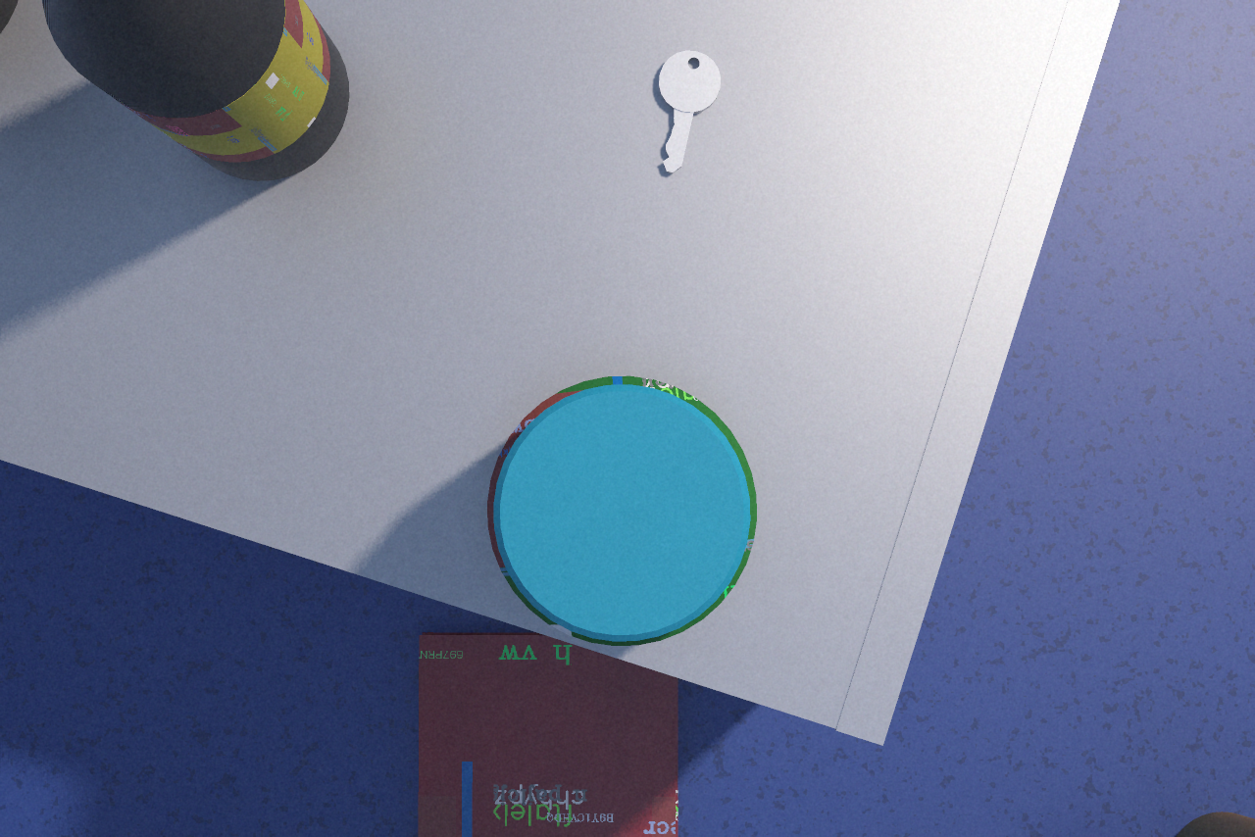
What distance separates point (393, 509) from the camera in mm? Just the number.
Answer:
611
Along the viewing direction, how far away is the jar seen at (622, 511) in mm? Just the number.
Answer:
516
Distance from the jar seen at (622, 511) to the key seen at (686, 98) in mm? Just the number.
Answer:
166
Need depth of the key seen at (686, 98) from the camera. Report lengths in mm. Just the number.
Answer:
610
